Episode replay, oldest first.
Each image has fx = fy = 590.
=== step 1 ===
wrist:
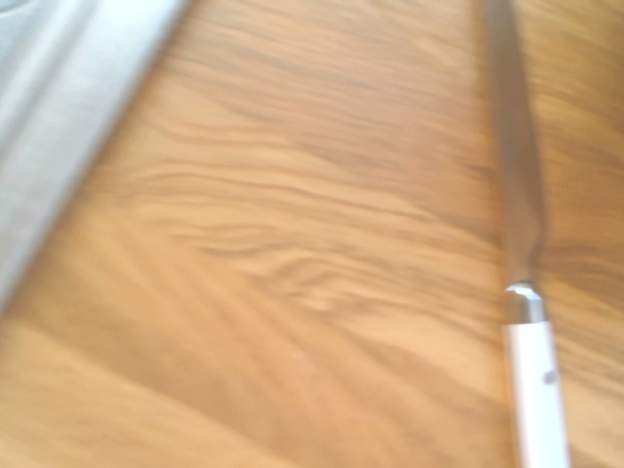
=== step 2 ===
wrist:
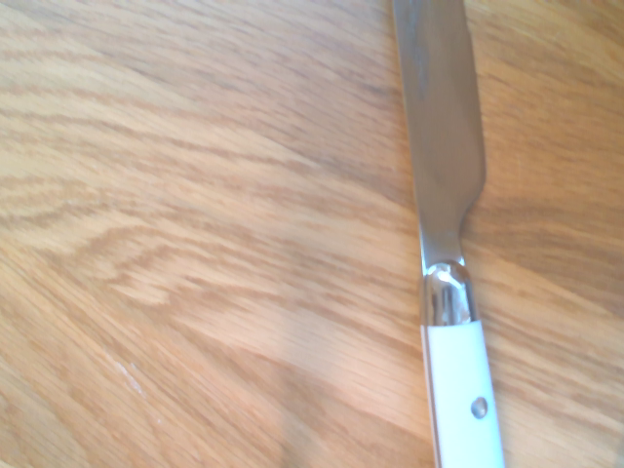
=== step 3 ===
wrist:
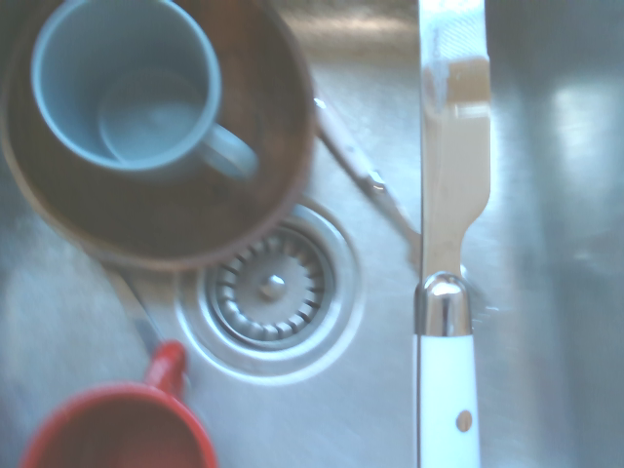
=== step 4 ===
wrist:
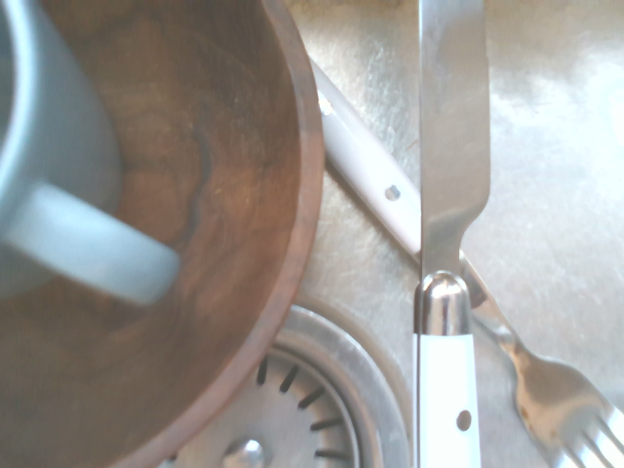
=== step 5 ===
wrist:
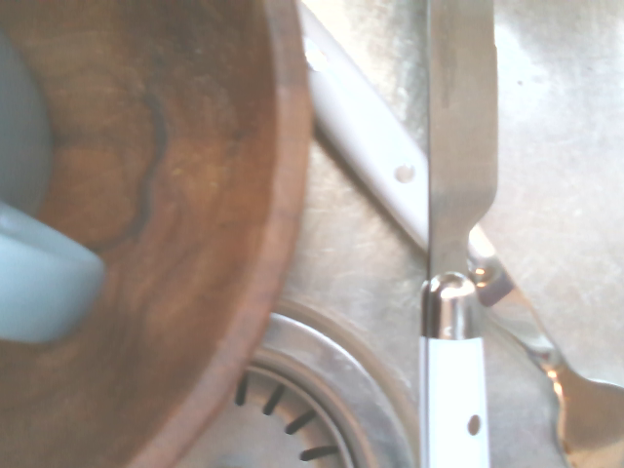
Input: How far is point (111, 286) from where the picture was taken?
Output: around 14.2 centimeters
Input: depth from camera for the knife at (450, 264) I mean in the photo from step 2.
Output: around 14.1 centimeters
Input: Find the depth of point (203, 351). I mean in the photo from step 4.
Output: around 16.3 centimeters
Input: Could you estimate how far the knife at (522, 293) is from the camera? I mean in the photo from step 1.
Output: around 21.3 centimeters
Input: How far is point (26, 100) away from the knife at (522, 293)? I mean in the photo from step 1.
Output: around 19.0 centimeters
